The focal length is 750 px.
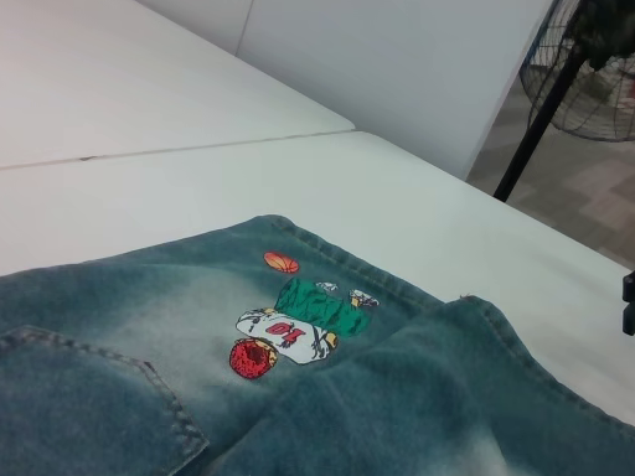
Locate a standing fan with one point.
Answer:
(626, 24)

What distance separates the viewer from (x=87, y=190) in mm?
564

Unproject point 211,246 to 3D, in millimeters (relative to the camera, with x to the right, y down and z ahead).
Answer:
(-76, 6, 541)

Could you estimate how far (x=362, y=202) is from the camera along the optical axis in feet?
2.437

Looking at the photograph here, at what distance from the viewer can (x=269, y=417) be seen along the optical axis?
1.247ft

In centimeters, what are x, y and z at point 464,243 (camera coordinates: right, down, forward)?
(14.5, 0.6, 74.1)

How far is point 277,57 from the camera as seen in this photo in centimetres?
107.5

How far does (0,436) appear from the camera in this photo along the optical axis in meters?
0.324

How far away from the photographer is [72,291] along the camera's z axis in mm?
425

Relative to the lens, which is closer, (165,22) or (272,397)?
(272,397)

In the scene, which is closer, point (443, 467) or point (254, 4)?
point (443, 467)

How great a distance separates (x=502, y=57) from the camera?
3.036 feet

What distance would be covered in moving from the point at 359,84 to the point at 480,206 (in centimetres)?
26.4

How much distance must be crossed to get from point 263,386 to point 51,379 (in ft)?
0.359

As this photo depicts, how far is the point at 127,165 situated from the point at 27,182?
101mm

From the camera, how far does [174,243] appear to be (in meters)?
0.530

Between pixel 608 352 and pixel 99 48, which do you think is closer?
pixel 608 352

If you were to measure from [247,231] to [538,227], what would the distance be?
427 mm
